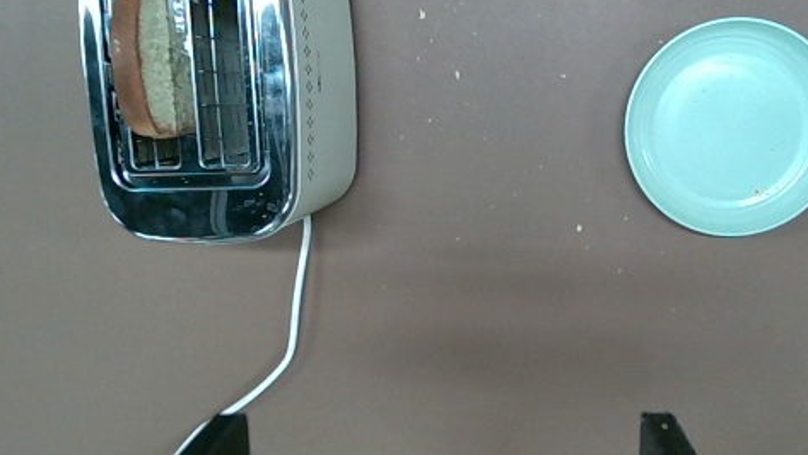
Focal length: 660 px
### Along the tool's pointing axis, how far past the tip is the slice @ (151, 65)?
Approximately 27.6 cm.

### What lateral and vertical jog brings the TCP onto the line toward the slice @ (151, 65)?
Shift it 21.1 cm left and 11.1 cm up.

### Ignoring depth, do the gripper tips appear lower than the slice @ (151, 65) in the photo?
Yes.

